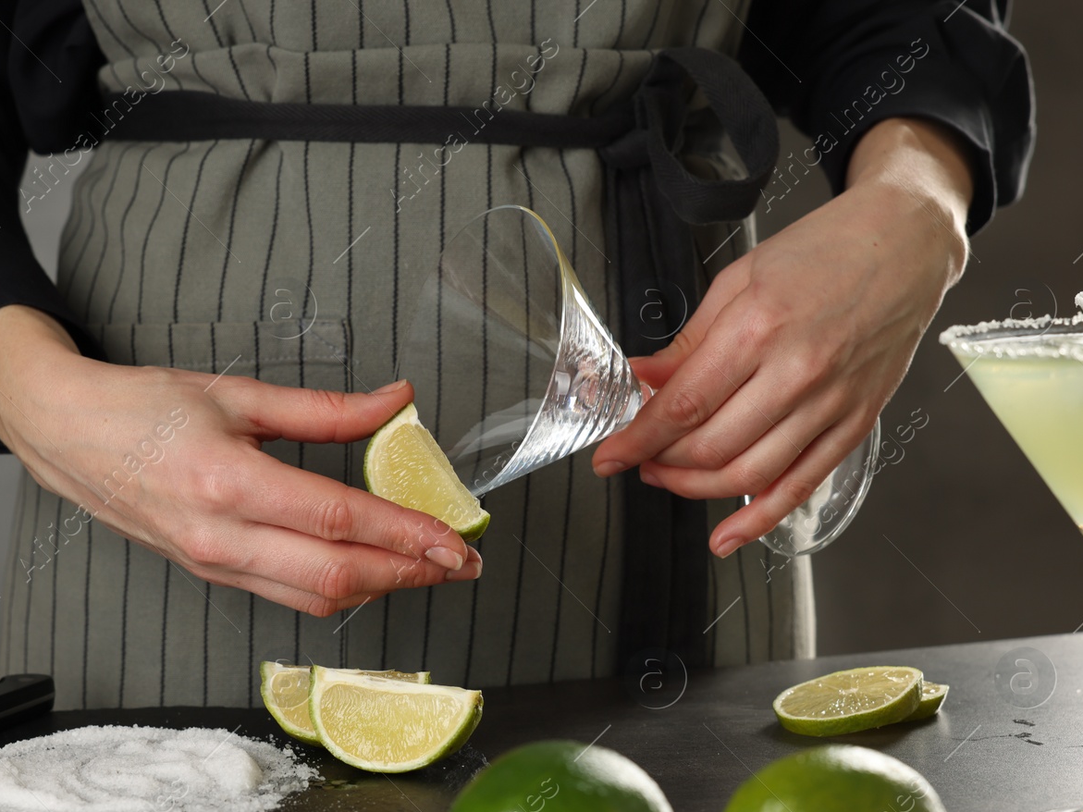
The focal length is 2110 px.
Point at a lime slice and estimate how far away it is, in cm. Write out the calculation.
Location: (389, 719)
Endpoints: (312, 712), (474, 728)
Span in the image = sqrt((474 - 312)^2 + (728 - 712)^2) = 163 px
Actual span ≈ 5.7 cm
Depth = focal length * actual span / span in the image = 2110 * 5.7 / 163 = 73.8 cm
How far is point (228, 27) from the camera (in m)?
0.885
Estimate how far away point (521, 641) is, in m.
0.907
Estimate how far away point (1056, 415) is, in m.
0.617
